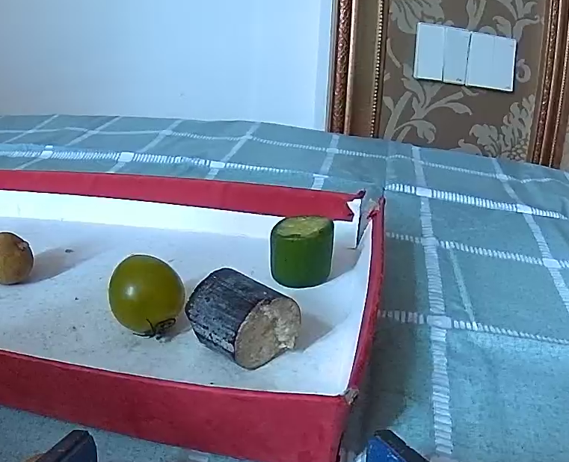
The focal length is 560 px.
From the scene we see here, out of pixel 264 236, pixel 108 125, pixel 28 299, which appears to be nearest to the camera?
pixel 28 299

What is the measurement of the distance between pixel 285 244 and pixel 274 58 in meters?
0.672

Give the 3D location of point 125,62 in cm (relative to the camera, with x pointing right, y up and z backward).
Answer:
(-25.6, 28.5, -87.4)

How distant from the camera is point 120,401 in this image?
6.99 inches

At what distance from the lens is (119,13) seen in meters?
0.842

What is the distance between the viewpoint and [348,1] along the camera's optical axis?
774 mm

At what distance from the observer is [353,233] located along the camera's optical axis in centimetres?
34.0

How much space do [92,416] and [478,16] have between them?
2.742ft

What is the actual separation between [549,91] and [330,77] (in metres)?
0.384

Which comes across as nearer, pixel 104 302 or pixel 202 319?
pixel 202 319

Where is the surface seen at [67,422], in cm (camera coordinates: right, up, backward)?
(-8.2, -7.2, -19.2)

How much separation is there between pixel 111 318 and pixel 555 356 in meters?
0.225

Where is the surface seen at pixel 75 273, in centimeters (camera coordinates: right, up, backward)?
(-11.6, -2.2, -29.7)

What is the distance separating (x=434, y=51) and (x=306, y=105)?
0.232 m

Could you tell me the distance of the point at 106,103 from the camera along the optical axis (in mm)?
897

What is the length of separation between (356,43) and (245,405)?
72.7 cm

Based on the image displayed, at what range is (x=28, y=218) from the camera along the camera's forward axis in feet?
1.198

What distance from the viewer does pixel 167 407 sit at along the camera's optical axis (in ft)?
0.573

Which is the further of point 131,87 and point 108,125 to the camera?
point 131,87

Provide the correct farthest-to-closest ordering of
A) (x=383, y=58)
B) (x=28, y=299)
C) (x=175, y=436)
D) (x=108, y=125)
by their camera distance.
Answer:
(x=383, y=58), (x=108, y=125), (x=28, y=299), (x=175, y=436)

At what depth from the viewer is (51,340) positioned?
240mm

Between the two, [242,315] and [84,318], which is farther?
[84,318]

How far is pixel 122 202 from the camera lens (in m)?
0.356
